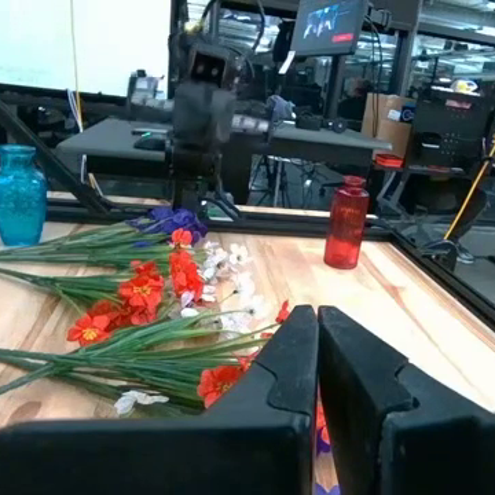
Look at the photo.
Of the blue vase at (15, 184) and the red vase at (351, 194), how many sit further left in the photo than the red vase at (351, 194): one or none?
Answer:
one
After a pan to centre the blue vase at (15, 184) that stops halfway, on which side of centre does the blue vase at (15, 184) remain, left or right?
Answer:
left
